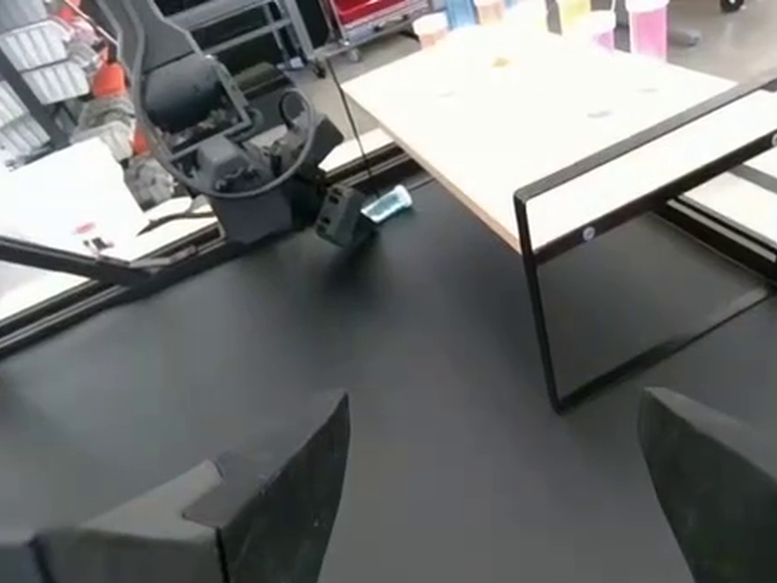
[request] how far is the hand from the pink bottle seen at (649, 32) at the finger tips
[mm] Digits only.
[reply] 351
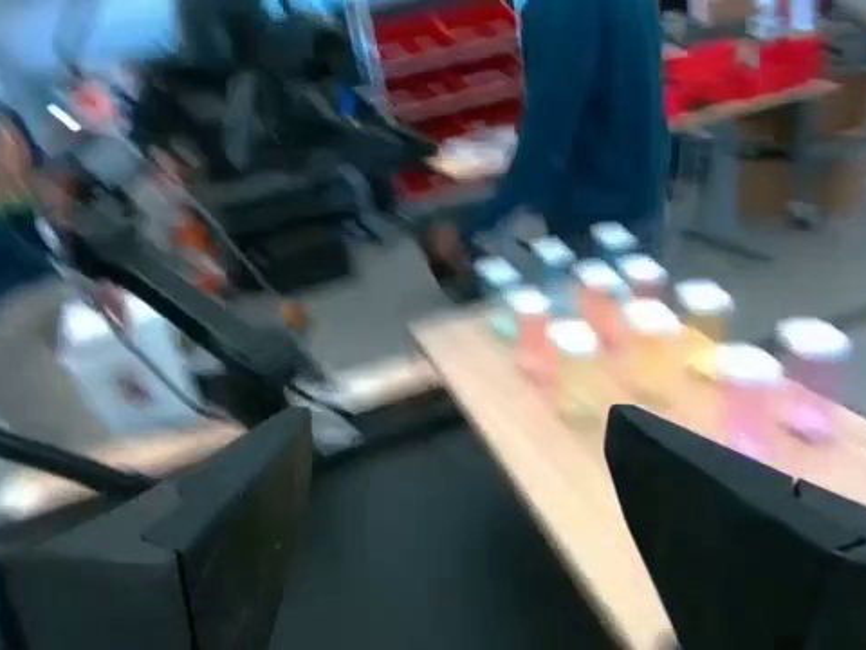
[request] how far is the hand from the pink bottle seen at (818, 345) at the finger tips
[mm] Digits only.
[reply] 282
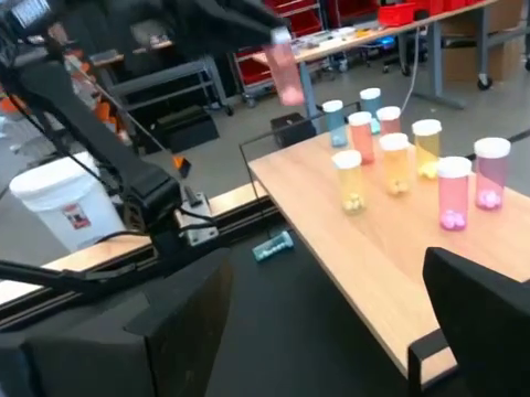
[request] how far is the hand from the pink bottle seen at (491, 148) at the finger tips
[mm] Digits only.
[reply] 253
